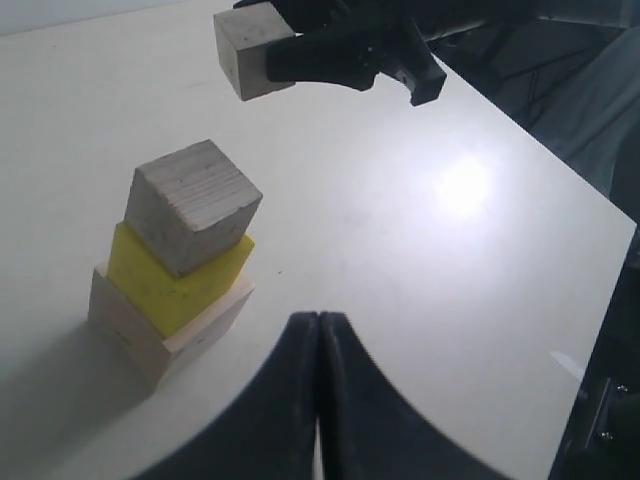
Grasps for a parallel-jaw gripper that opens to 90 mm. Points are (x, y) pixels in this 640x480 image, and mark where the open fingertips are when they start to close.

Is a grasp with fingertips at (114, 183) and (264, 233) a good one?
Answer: Yes

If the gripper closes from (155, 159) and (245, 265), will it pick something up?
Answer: Yes

